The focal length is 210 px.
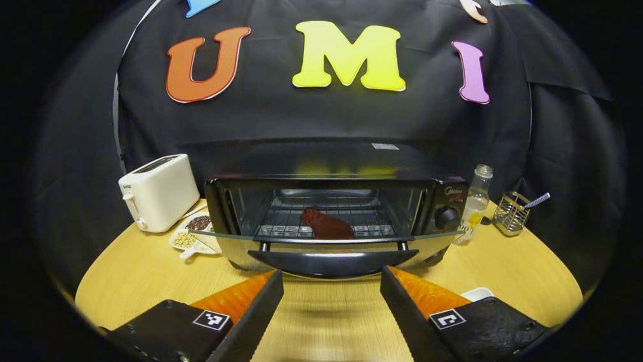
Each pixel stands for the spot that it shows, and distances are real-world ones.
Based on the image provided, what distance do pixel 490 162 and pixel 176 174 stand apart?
100.5 cm

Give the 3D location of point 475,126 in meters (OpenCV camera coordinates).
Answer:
(0.520, -0.219, 0.519)

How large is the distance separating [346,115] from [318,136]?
0.099 m

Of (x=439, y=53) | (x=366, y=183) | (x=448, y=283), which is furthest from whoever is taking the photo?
(x=439, y=53)

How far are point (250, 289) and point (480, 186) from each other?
371mm

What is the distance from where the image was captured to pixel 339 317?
0.673ft

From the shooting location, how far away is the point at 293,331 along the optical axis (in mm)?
182

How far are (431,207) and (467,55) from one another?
685 millimetres

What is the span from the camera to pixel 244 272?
0.921 ft

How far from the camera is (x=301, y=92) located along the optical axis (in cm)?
49.6

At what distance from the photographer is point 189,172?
47.1cm

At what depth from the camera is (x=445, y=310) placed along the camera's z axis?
0.065 m

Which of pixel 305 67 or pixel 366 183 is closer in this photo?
pixel 366 183

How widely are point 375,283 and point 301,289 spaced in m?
0.111

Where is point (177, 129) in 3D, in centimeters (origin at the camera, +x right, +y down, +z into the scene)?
(-45.4, -18.6, 49.8)

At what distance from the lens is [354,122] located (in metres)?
0.525

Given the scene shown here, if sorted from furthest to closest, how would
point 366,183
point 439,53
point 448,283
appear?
point 439,53, point 448,283, point 366,183

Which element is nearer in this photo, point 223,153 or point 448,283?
point 448,283

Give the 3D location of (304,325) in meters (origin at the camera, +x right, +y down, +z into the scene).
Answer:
(-0.025, 0.205, 0.193)

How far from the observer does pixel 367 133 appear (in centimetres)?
53.6

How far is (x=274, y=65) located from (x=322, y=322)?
2.107ft

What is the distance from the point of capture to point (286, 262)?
0.146m

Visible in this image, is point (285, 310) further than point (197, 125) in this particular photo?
No
